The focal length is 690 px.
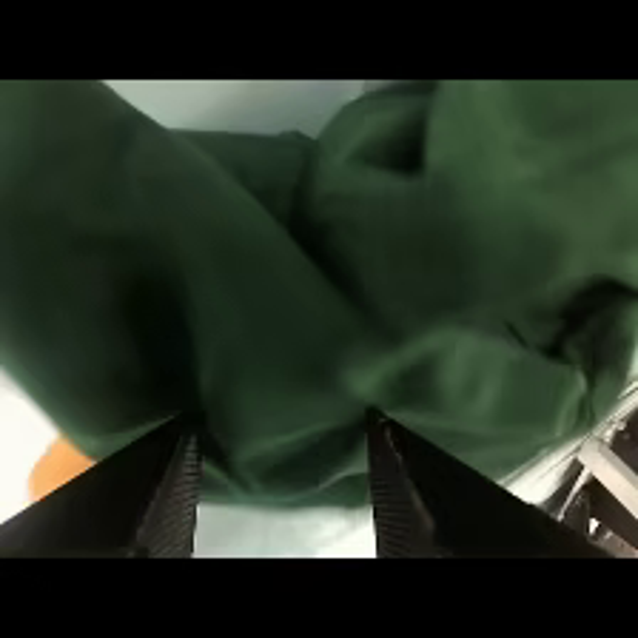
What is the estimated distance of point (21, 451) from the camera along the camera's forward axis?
0.178m

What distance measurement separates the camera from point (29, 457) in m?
0.181

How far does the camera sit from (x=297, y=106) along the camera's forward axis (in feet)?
0.582

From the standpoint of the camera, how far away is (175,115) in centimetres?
15.6

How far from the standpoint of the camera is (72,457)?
19.1 centimetres

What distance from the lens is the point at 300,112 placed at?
17.9cm
